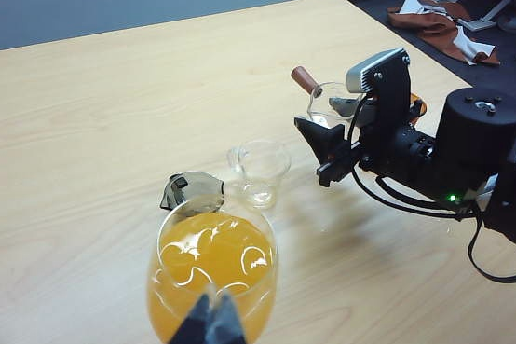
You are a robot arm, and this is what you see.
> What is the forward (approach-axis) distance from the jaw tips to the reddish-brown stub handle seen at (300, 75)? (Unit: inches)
17in
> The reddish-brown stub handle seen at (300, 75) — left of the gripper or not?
no
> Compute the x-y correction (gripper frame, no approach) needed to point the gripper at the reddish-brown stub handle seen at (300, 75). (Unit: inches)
right by 2in; down by 4in
